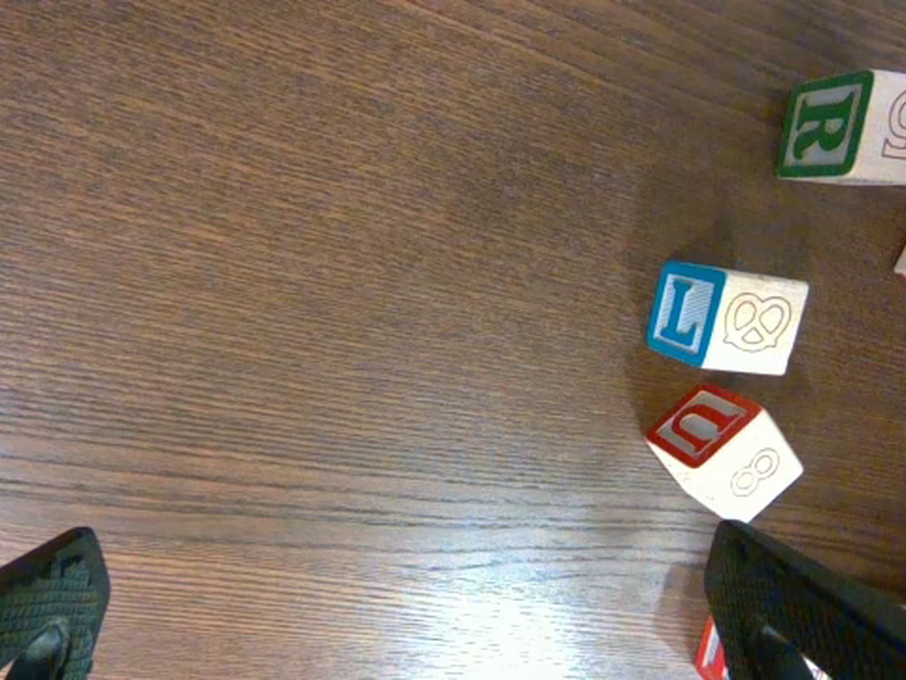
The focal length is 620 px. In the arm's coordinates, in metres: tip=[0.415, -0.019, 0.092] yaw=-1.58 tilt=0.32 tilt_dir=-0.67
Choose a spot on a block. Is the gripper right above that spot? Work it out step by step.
Block: pixel (869, 116)
Spot straight below the gripper: (343, 385)
Error right in the picture ≈ 0.149 m
Error up in the picture ≈ 0.081 m
Picture right, in the arm's axes = (cos(yaw), sin(yaw)) = (cos(-1.58), sin(-1.58)) = (-0.009, -1.000)
Picture up, in the arm's axes = (-sin(yaw), cos(yaw)) = (1.000, -0.009)
Move = error right * picture right + error up * picture up = 0.149 * (-0.009, -1.000) + 0.081 * (1.000, -0.009) = (0.080, -0.150) m
Target = tip + move = (0.415, -0.019) + (0.080, -0.150) = (0.495, -0.169) m
Distance to move = sqrt(0.080^2 + (-0.150)^2) = 0.170 m
Lined up (within 0.02 m)? 0.170 >= 0.02, so no
